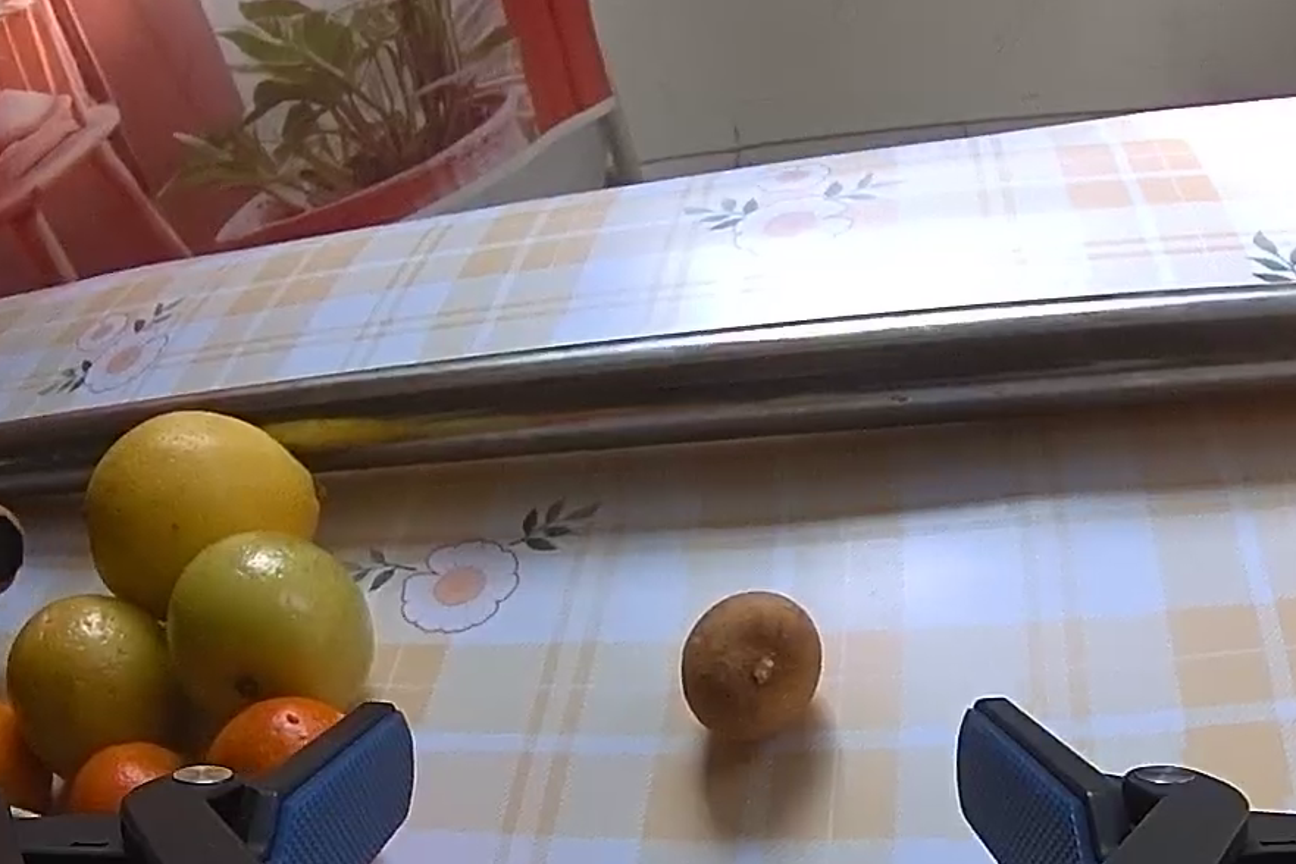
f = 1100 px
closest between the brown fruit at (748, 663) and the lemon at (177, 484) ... brown fruit
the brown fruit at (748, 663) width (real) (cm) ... 2.7
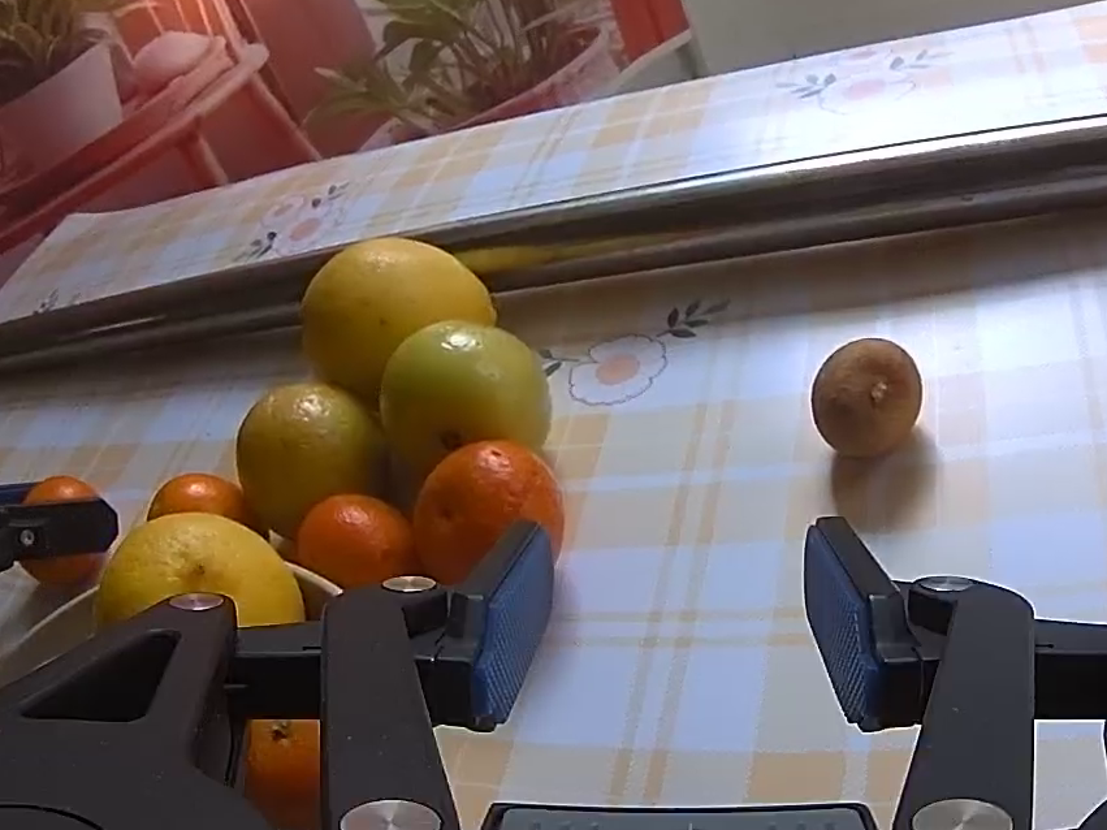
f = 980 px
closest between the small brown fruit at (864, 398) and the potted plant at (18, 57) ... small brown fruit
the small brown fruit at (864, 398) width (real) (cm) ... 2.7
